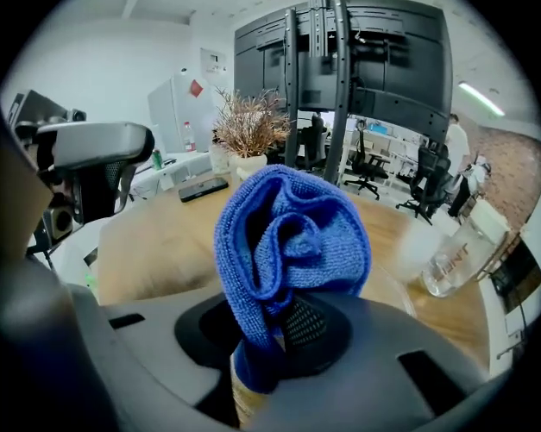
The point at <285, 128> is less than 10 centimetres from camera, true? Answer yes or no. No.
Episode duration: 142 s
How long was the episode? 142 s
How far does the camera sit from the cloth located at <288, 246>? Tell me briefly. The cloth located at <288, 246> has a depth from the camera of 7.6 centimetres.
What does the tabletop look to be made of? Wood
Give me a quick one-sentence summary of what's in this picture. A gripper holds up a crumpled blue cloth over a wooden table, with a vase of dried stems, a jar and a large screen on a stand nearby, and people and office chairs in the background.
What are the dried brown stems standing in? A pale vase
